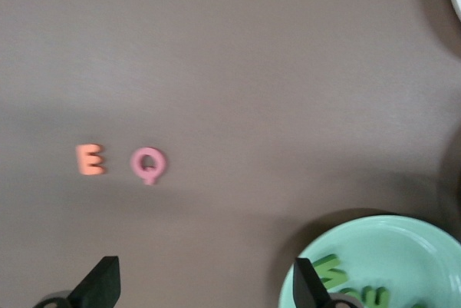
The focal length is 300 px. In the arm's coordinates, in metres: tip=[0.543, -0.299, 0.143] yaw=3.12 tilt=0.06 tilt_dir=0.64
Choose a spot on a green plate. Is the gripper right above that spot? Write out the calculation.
Green plate: at (402, 254)
Where the gripper would land: (222, 201)
Gap right in the image ≈ 0.187 m
Gap up in the image ≈ -0.057 m
Image right, in the arm's axes = (cos(yaw), sin(yaw)) = (cos(3.12), sin(3.12)) = (-1.000, 0.022)
Image up, in the arm's axes = (-sin(yaw), cos(yaw)) = (-0.022, -1.000)
Move = gap right * image right + gap up * image up = 0.187 * (-1.000, 0.022) + (-0.057) * (-0.022, -1.000) = (-0.186, 0.061) m
New position = tip + move = (0.543, -0.299) + (-0.186, 0.061) = (0.357, -0.238) m
Distance to move = sqrt((-0.186)^2 + 0.061^2) = 0.196 m
Lined up (within 0.02 m)? 0.196 >= 0.02, so no
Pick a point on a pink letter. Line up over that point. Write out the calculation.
Pink letter: at (149, 173)
Where the gripper would land: (222, 201)
Gap right in the image ≈ -0.075 m
Gap up in the image ≈ 0.032 m
Image right, in the arm's axes = (cos(yaw), sin(yaw)) = (cos(3.12), sin(3.12)) = (-1.000, 0.022)
Image up, in the arm's axes = (-sin(yaw), cos(yaw)) = (-0.022, -1.000)
Move = gap right * image right + gap up * image up = -0.075 * (-1.000, 0.022) + 0.032 * (-0.022, -1.000) = (0.074, -0.034) m
New position = tip + move = (0.543, -0.299) + (0.074, -0.034) = (0.617, -0.333) m
Distance to move = sqrt(0.074^2 + (-0.034)^2) = 0.081 m
Lined up before the move (within 0.02 m)? 0.081 >= 0.02, so no
